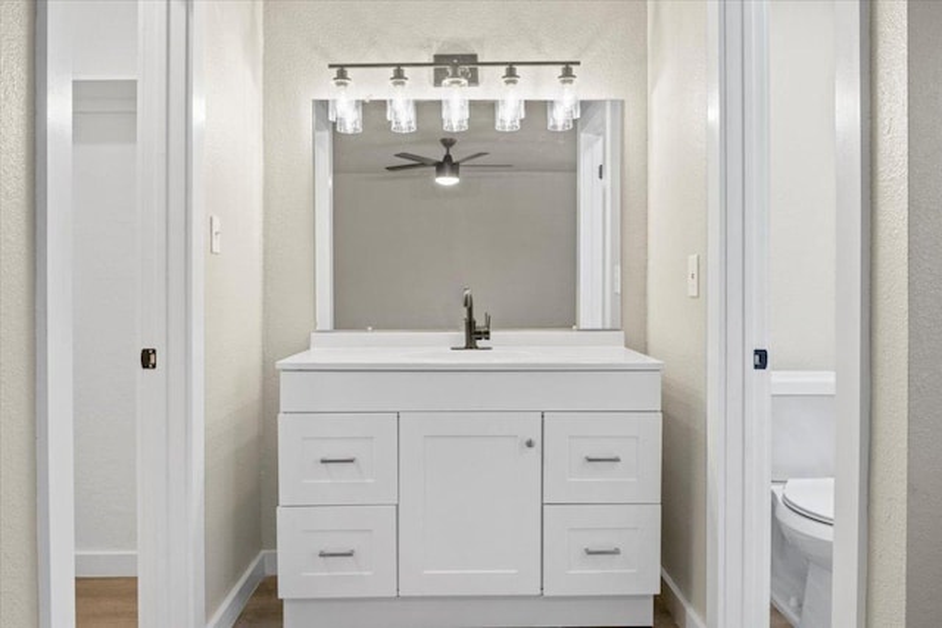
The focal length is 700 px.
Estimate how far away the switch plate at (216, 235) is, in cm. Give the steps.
Opposite edges: (215, 215), (216, 254)
Actual span ≈ 11.5 cm
Span in pixels = √((216 − 215)² + (254 − 215)²) = 39 px
Depth = focal length × actual span ÷ span in pixels = 700 × 11.5 ÷ 39 = 206.4 cm
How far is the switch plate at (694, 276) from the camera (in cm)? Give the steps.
Opposite edges: (693, 254), (693, 298)
Actual span ≈ 12.8 cm
Span in pixels = 298 − 254 = 44 px
Depth = focal length × actual span ÷ span in pixels = 700 × 12.8 ÷ 44 = 203.6 cm
